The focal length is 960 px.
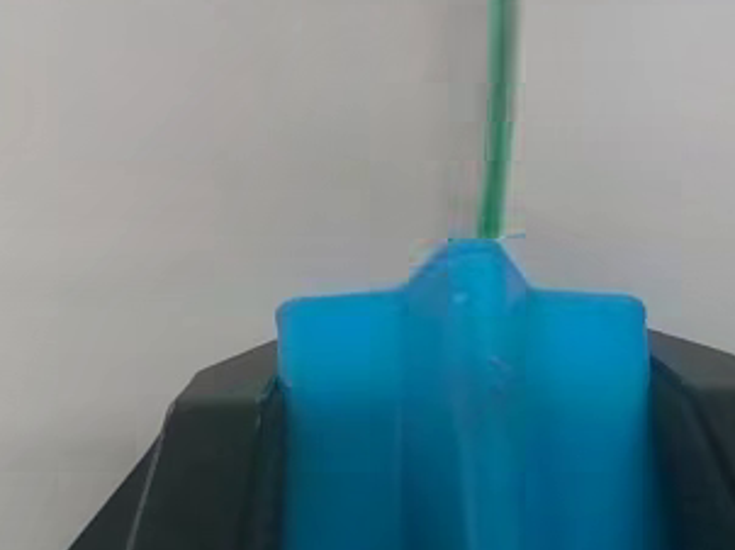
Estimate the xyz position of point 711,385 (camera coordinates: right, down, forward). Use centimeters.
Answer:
(2.8, 0.9, 7.6)

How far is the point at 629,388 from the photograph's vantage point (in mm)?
80

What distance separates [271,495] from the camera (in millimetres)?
73

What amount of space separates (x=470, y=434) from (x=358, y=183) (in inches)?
1.52

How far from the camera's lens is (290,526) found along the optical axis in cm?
7.8

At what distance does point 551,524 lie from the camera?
0.075 m

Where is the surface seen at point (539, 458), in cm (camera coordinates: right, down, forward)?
(1.4, 1.5, 7.7)

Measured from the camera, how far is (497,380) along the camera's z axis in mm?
77

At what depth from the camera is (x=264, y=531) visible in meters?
0.070

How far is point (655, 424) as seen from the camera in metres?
0.079

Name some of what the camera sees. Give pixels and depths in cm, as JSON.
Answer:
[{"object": "light blue block", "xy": [468, 466], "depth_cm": 7.5}]

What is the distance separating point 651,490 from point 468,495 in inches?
0.59

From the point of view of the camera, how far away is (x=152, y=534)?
2.61 inches
